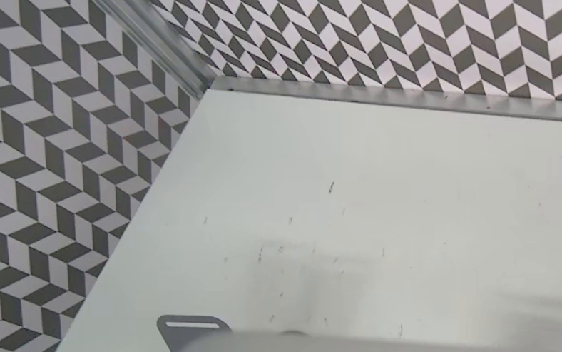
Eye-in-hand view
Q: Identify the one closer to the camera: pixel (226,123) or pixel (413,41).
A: pixel (413,41)
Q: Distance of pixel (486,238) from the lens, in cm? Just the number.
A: 38.4
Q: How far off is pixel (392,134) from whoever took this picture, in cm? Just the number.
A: 50.5
